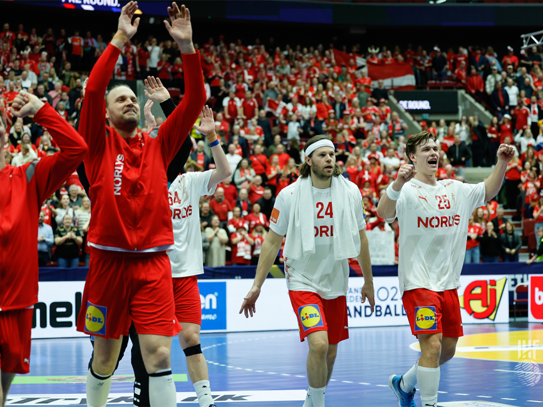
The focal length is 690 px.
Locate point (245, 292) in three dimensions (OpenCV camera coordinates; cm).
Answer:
(-57, 199, 1538)

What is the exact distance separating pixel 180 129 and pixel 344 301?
2513 mm

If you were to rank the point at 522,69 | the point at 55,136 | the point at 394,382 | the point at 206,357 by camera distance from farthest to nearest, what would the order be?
the point at 522,69 → the point at 206,357 → the point at 394,382 → the point at 55,136

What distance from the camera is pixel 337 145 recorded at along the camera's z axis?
21.1m

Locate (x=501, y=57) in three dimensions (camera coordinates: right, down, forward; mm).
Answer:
(10938, -6942, 32965)

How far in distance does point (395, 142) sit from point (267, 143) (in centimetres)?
447

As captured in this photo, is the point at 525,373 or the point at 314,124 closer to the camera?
the point at 525,373

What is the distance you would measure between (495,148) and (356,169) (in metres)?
7.68

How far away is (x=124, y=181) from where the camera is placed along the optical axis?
467 cm

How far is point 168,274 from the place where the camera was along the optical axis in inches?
191

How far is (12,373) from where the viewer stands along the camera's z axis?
4.33 meters

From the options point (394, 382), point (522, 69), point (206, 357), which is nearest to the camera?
point (394, 382)

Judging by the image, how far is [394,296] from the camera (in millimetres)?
16284

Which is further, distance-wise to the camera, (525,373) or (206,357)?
(206,357)

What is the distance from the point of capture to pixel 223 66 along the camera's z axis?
2485cm

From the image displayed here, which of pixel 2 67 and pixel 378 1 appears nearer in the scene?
pixel 2 67

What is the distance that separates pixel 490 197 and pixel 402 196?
0.98m

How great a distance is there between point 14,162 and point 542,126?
1707cm

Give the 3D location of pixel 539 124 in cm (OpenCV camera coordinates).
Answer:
(940, -276, 2438)

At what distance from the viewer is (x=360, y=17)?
29676mm

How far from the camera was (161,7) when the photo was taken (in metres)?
25.2

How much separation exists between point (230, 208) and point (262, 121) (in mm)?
4859

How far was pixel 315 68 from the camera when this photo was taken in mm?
25796
